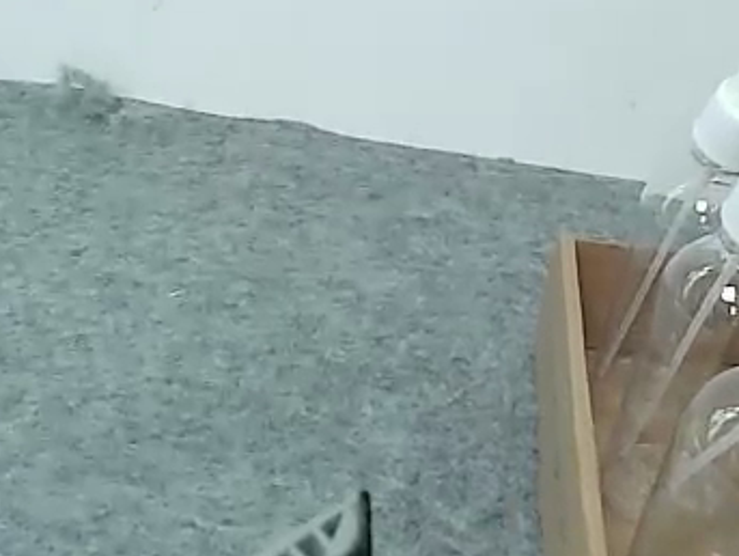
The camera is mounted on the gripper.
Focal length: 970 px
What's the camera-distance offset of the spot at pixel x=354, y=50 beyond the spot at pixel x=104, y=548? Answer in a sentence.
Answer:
It's 9.5 in farther away.
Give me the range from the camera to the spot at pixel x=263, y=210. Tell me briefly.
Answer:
18.2 in from the camera.
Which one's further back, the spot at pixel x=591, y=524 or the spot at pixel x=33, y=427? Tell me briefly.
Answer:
Farther: the spot at pixel x=33, y=427
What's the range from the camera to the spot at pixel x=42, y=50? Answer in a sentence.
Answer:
Its depth is about 22.7 in.
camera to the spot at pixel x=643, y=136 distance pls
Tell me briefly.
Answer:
Roughly 22.1 in.
